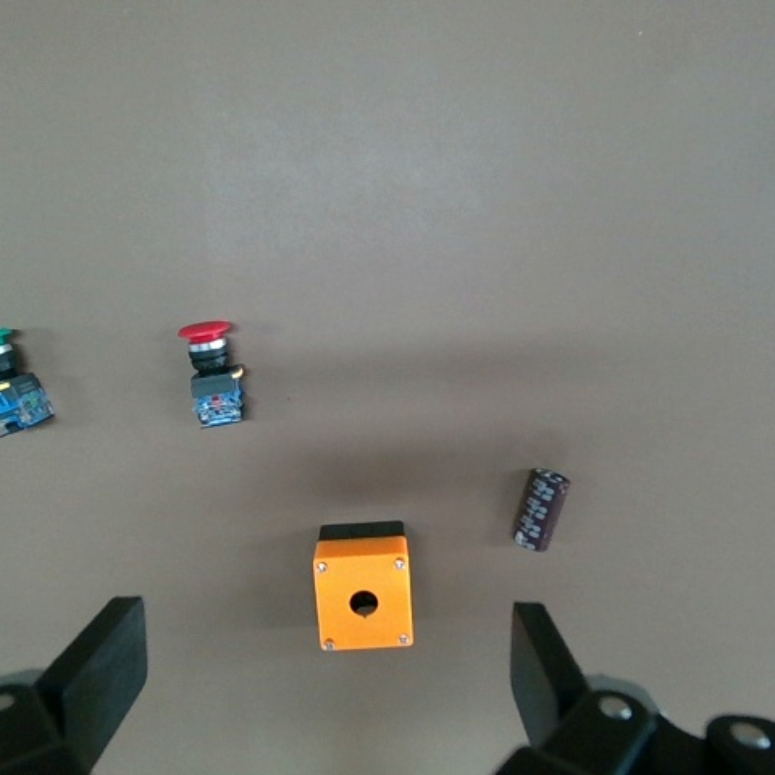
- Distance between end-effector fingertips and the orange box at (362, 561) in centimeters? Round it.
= 31
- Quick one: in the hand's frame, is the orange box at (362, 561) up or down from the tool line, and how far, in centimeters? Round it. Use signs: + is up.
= -10
